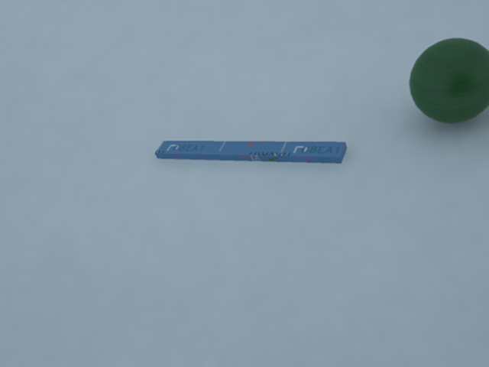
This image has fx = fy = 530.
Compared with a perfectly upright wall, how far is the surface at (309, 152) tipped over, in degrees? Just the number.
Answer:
89
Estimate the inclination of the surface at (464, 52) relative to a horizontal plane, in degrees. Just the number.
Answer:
23
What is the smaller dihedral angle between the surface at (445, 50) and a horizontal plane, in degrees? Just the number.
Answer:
11
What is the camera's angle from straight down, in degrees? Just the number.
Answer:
51
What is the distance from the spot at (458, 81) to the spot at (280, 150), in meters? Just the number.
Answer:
0.100
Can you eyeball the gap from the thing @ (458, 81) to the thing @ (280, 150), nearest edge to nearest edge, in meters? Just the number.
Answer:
0.041
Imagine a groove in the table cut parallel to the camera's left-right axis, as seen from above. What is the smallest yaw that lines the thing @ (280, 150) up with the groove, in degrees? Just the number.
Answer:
22
